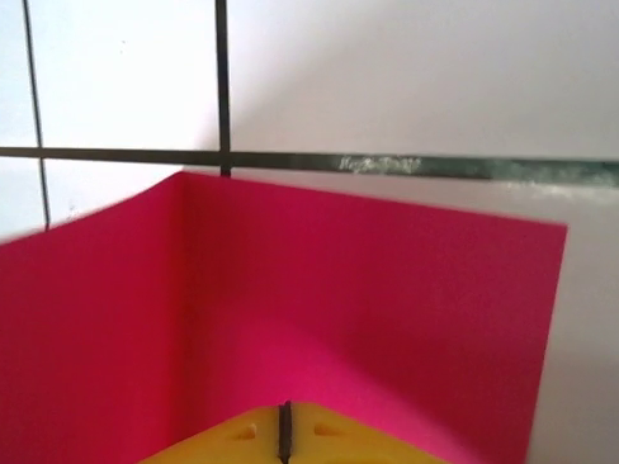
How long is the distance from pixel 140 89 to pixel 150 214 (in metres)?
0.040

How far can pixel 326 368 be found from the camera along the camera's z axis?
11.3cm

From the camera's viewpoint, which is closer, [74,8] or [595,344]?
[595,344]

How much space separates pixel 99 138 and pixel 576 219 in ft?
0.442

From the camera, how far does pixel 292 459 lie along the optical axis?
0.225ft

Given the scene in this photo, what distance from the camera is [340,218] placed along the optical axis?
0.346 feet

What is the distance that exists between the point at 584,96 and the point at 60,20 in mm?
156

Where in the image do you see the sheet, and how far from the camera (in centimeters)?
[250, 307], 12.5 centimeters

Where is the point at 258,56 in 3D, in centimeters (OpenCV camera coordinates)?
(-1.2, -3.9, 11.2)

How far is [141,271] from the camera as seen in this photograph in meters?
0.122

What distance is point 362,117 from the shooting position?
0.099m

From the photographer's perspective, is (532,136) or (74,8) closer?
(532,136)

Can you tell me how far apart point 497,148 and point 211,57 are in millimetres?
72

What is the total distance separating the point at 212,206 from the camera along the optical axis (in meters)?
0.128

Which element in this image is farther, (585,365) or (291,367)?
(291,367)

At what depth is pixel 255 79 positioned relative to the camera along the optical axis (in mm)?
114

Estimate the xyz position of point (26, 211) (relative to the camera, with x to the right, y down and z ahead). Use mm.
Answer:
(-116, -9, 197)

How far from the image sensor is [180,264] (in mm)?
136
